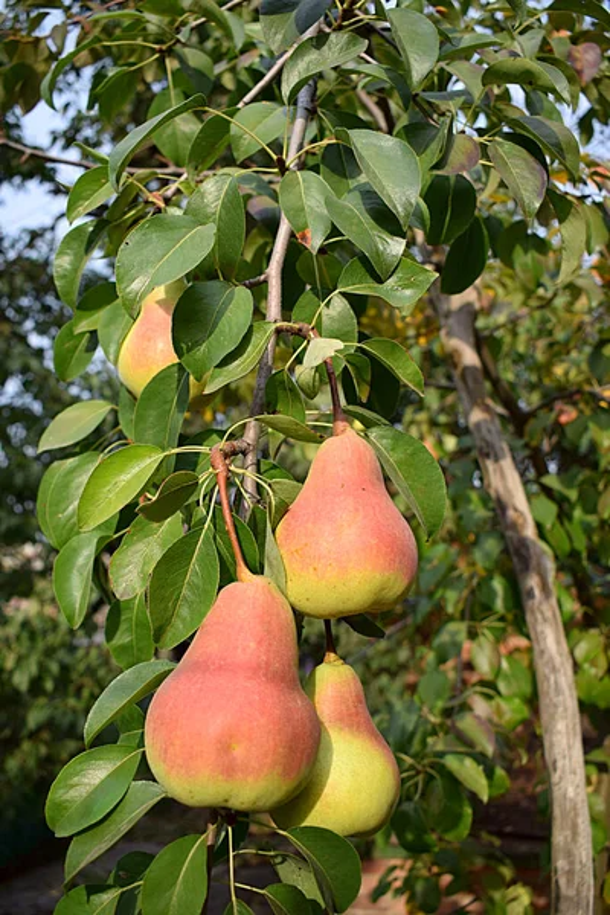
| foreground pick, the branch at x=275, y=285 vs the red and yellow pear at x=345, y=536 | the red and yellow pear |
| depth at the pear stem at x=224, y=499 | 0.673 meters |
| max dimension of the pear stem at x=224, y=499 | 0.066 meters |
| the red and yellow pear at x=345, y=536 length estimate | 0.093 meters |
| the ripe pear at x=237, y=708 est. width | 0.075 meters |
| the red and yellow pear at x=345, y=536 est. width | 0.065 meters |
